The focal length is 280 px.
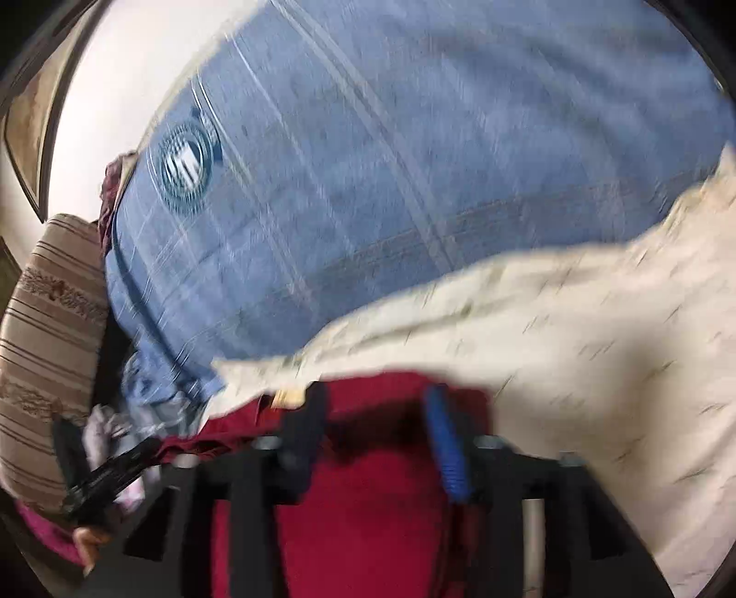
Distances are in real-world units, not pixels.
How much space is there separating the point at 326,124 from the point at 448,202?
0.438 feet

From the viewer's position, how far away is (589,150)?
5.63 inches

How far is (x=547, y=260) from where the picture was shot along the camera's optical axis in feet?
0.67

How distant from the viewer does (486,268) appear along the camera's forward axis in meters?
0.23

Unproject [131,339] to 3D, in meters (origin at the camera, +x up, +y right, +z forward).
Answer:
(-0.064, -0.620, 0.523)

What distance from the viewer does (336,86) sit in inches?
7.59

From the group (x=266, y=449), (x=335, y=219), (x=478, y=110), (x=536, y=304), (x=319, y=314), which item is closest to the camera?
(x=266, y=449)

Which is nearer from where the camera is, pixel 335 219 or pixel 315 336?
pixel 335 219

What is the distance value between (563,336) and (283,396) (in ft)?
0.91

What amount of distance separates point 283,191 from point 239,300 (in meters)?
0.16

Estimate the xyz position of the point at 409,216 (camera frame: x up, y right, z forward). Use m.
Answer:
(0.084, 0.030, 0.232)

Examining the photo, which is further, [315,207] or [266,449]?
[315,207]

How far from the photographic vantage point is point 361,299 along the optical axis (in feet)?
0.94

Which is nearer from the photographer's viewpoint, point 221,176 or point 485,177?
point 485,177

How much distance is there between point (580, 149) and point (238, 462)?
0.896 ft

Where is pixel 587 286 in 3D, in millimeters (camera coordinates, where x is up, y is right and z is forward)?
(23, 178, 185)

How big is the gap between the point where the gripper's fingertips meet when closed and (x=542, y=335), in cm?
14.2

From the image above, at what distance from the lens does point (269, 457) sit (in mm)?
69

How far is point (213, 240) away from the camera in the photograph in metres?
0.32

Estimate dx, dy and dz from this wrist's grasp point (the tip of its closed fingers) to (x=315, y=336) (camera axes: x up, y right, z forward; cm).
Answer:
(0.9, -7.1, 20.5)

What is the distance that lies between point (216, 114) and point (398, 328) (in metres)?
0.33

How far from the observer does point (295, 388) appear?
300 millimetres

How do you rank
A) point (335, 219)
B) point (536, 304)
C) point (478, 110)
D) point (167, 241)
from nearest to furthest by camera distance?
1. point (478, 110)
2. point (536, 304)
3. point (335, 219)
4. point (167, 241)

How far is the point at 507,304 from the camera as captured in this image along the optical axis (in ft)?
0.75

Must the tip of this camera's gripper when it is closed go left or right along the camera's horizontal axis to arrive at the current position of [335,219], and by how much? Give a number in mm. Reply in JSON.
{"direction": "left", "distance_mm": 38}

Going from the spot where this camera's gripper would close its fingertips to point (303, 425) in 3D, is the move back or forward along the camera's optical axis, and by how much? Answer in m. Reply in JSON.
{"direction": "back", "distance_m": 0.046}

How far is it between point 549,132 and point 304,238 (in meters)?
0.25
